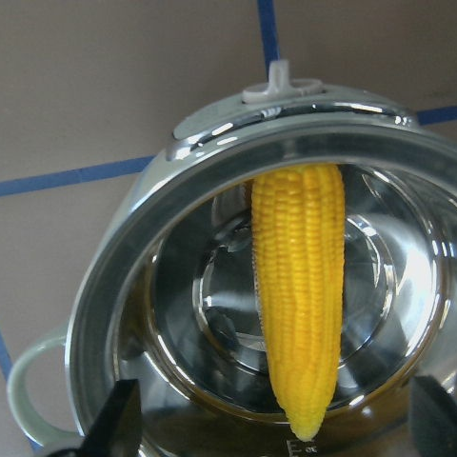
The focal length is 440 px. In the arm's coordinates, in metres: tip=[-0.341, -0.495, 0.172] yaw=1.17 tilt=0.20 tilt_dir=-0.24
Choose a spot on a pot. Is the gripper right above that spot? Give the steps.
Pot: pixel (442, 240)
Where the gripper would land: (253, 282)
Gap right in the picture ≈ 0.108 m
Gap up in the picture ≈ 0.022 m
Picture right, in the arm's axes = (cos(yaw), sin(yaw)) = (cos(1.17), sin(1.17)) = (0.390, 0.921)
Picture up, in the arm's axes = (-sin(yaw), cos(yaw)) = (-0.921, 0.390)
Move = gap right × picture right + gap up × picture up = 0.108 × (0.390, 0.921) + 0.022 × (-0.921, 0.390) = (0.022, 0.108) m
Goal = tip + move = (-0.341, -0.495) + (0.022, 0.108) = (-0.319, -0.387) m
Length of the move = √(0.022² + 0.108²) = 0.110 m
Lined up (within 0.02 m)? 0.110 ≥ 0.02, so no
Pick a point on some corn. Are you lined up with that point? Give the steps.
Corn: pixel (296, 200)
Where the gripper would land: (253, 282)
Gap right in the picture ≈ 0.022 m
Gap up in the picture ≈ 0.052 m
Picture right, in the arm's axes = (cos(yaw), sin(yaw)) = (cos(1.17), sin(1.17)) = (0.390, 0.921)
Picture up, in the arm's axes = (-sin(yaw), cos(yaw)) = (-0.921, 0.390)
Move = gap right × picture right + gap up × picture up = 0.022 × (0.390, 0.921) + 0.052 × (-0.921, 0.390) = (-0.039, 0.041) m
Goal = tip + move = (-0.341, -0.495) + (-0.039, 0.041) = (-0.380, -0.454) m
Length of the move = √((-0.039)² + 0.041²) = 0.057 m
Lined up (within 0.02 m)? 0.057 ≥ 0.02, so no
